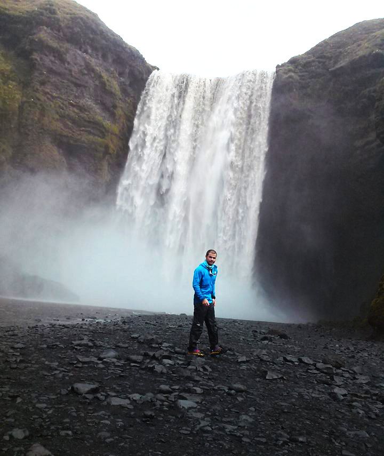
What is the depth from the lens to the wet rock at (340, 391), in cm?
551.6
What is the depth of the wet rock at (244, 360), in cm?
687.9
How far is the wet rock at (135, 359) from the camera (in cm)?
628.5
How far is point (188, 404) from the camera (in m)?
4.500
